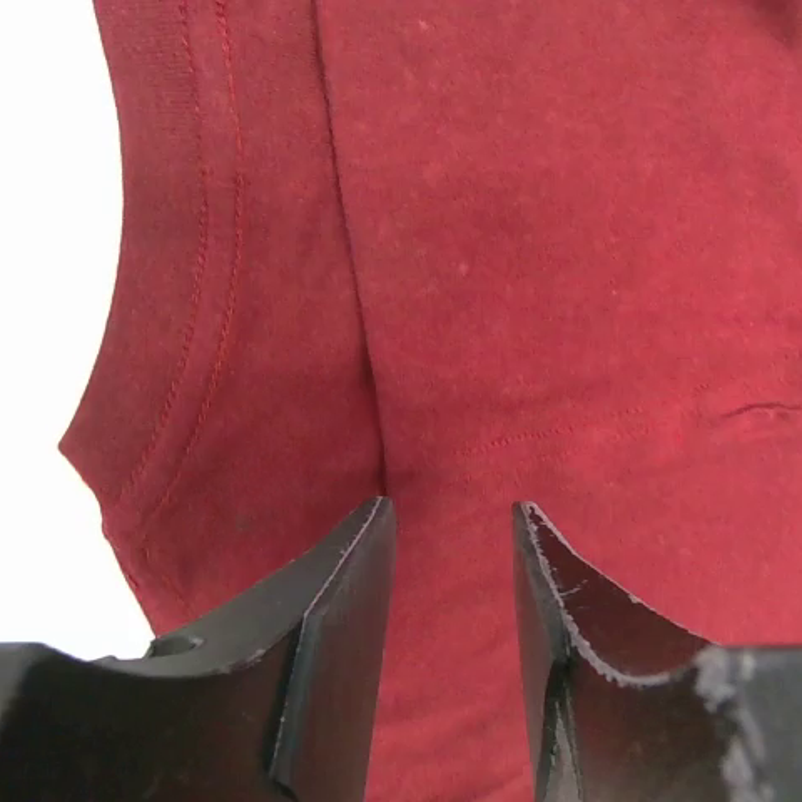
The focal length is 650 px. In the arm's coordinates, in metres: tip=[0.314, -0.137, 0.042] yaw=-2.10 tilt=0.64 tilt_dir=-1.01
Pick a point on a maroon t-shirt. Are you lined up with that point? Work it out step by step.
Maroon t-shirt: pixel (652, 271)
Where the gripper would land if lowered straight down: (418, 467)
Error right in the image ≈ 0.071 m
Error up in the image ≈ 0.049 m
Image right, in the arm's axes = (cos(yaw), sin(yaw)) = (cos(-2.10), sin(-2.10)) = (-0.505, -0.863)
Image up, in the arm's axes = (-sin(yaw), cos(yaw)) = (0.863, -0.505)
Move = error right × image right + error up × image up = 0.071 × (-0.505, -0.863) + 0.049 × (0.863, -0.505) = (0.006, -0.086) m
New position = tip + move = (0.314, -0.137) + (0.006, -0.086) = (0.320, -0.223) m
Distance to move = √(0.006² + (-0.086)²) = 0.086 m
Lined up (within 0.02 m)? 0.086 ≥ 0.02, so no
